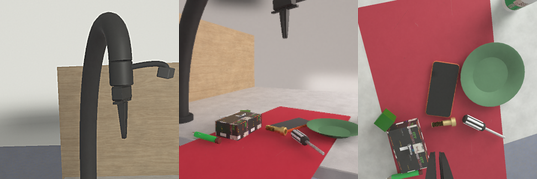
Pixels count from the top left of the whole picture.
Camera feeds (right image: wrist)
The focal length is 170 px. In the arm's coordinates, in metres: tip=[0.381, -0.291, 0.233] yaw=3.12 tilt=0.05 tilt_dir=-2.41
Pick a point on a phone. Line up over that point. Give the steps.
Phone: at (442, 88)
Going straight down, the gripper lands at: (428, 89)
Offset right in the image: about 0.036 m
Offset up in the image: about 0.005 m
Image right, in the arm's axes = (cos(yaw), sin(yaw)) = (cos(3.12), sin(3.12)) = (-1.000, 0.022)
Image up, in the arm's axes = (-sin(yaw), cos(yaw)) = (-0.022, -1.000)
Move = offset right * image right + offset up * image up = 0.036 * (-1.000, 0.022) + 0.005 * (-0.022, -1.000) = (-0.036, -0.004) m
Goal = tip + move = (0.381, -0.291) + (-0.036, -0.004) = (0.345, -0.295) m
Distance to move = sqrt((-0.036)^2 + (-0.004)^2) = 0.036 m
Lined up before moving (within 0.02 m)? 0.036 >= 0.02, so no
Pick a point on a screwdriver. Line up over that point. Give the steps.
Screwdriver: at (478, 125)
Going straight down, the gripper lands at: (428, 89)
Offset right in the image: about 0.136 m
Offset up in the image: about -0.090 m
Image right, in the arm's axes = (cos(yaw), sin(yaw)) = (cos(3.12), sin(3.12)) = (-1.000, 0.022)
Image up, in the arm's axes = (-sin(yaw), cos(yaw)) = (-0.022, -1.000)
Move = offset right * image right + offset up * image up = 0.136 * (-1.000, 0.022) + (-0.090) * (-0.022, -1.000) = (-0.134, 0.093) m
Goal = tip + move = (0.381, -0.291) + (-0.134, 0.093) = (0.247, -0.198) m
Distance to move = sqrt((-0.134)^2 + 0.093^2) = 0.163 m
Lined up before moving (within 0.02 m)? 0.163 >= 0.02, so no
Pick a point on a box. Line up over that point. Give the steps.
Box: at (405, 138)
Going straight down, the gripper lands at: (428, 89)
Offset right in the image: about -0.057 m
Offset up in the image: about -0.118 m
Image right, in the arm's axes = (cos(yaw), sin(yaw)) = (cos(3.12), sin(3.12)) = (-1.000, 0.022)
Image up, in the arm's axes = (-sin(yaw), cos(yaw)) = (-0.022, -1.000)
Move = offset right * image right + offset up * image up = -0.057 * (-1.000, 0.022) + (-0.118) * (-0.022, -1.000) = (0.060, 0.117) m
Goal = tip + move = (0.381, -0.291) + (0.060, 0.117) = (0.441, -0.174) m
Distance to move = sqrt(0.060^2 + 0.117^2) = 0.131 m
Lined up before moving (within 0.02 m)? 0.131 >= 0.02, so no
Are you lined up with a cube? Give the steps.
Cube: at (385, 120)
Going straight down, the gripper lands at: (428, 89)
Offset right in the image: about -0.109 m
Offset up in the image: about -0.072 m
Image right, in the arm's axes = (cos(yaw), sin(yaw)) = (cos(3.12), sin(3.12)) = (-1.000, 0.022)
Image up, in the arm's axes = (-sin(yaw), cos(yaw)) = (-0.022, -1.000)
Move = offset right * image right + offset up * image up = -0.109 * (-1.000, 0.022) + (-0.072) * (-0.022, -1.000) = (0.111, 0.070) m
Goal = tip + move = (0.381, -0.291) + (0.111, 0.070) = (0.492, -0.221) m
Distance to move = sqrt(0.111^2 + 0.070^2) = 0.131 m
Lined up (within 0.02 m)? 0.131 >= 0.02, so no
